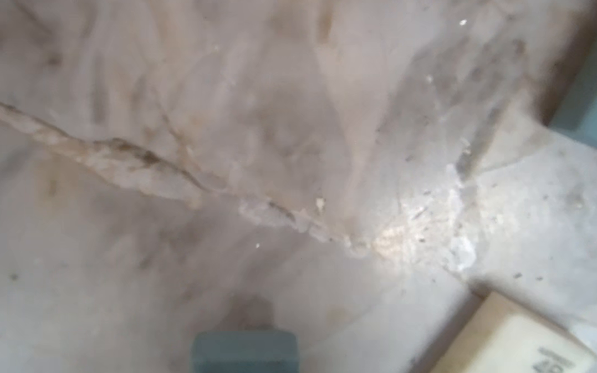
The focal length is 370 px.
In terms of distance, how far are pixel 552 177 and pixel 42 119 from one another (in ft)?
0.378

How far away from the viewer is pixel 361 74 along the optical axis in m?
0.082

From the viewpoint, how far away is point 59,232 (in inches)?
3.37

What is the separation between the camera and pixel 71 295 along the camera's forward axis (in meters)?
0.090

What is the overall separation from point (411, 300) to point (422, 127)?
40mm

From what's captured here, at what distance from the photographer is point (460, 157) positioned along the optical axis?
8.8cm

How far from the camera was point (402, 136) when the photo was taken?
86 millimetres

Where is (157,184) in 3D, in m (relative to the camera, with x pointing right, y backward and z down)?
(-0.034, -0.084, 0.000)

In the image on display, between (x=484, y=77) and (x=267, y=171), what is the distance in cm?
4.9

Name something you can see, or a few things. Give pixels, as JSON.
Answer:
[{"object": "grey-blue eraser", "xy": [245, 355]}]

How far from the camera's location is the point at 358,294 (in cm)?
9.5

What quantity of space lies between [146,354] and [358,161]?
7.3 cm

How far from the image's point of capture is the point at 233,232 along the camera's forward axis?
89mm

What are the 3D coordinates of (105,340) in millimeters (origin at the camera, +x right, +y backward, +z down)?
(-52, -94, 39)

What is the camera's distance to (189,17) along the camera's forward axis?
7.6cm
